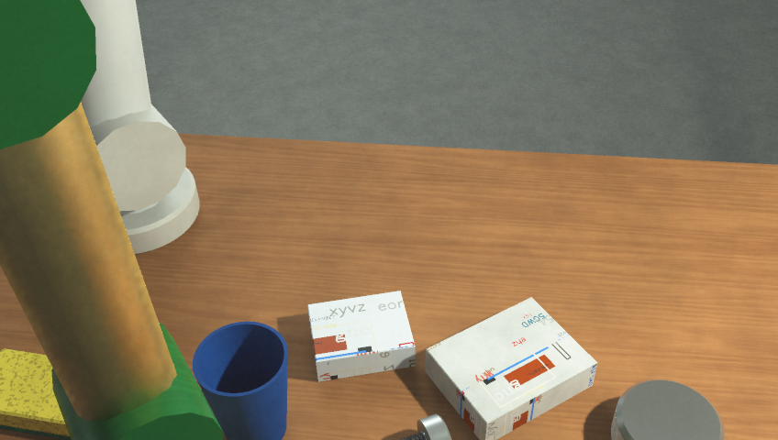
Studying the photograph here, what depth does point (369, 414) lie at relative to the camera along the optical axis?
72.1 centimetres

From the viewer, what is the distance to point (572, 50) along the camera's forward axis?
264.6 cm

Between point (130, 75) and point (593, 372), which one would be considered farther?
point (130, 75)

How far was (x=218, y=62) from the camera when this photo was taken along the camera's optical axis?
8.681ft

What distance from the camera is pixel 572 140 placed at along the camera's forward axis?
7.512ft

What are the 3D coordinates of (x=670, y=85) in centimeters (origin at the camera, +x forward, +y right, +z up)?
(248.2, 84.1, 40.2)

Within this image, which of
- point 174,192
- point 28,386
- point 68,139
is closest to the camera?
point 68,139

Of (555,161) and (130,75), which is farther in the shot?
(555,161)

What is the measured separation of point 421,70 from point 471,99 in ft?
0.72

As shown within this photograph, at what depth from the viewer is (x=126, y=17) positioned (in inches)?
29.77

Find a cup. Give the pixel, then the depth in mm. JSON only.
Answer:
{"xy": [243, 370], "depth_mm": 705}

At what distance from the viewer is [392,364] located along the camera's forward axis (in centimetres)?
75.1

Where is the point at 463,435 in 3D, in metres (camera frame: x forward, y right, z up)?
(0.703, 0.063, -0.183)

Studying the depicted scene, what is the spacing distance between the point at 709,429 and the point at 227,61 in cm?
223.6

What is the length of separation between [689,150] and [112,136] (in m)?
1.81

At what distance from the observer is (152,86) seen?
2.55 metres

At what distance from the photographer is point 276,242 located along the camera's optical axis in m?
0.89

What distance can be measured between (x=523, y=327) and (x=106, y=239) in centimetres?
43.7
